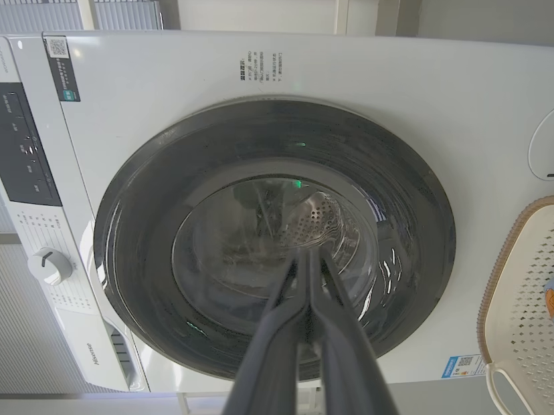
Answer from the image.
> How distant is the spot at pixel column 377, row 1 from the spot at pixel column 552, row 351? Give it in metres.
About 1.044 metres.
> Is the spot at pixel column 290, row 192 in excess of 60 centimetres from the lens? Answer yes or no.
No.
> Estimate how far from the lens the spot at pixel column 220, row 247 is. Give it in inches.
About 19.4 inches.
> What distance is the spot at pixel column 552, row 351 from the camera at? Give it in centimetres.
About 44.1 centimetres.
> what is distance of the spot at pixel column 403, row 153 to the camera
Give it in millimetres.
About 345 millimetres.
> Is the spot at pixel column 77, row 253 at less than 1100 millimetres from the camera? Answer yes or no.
Yes.
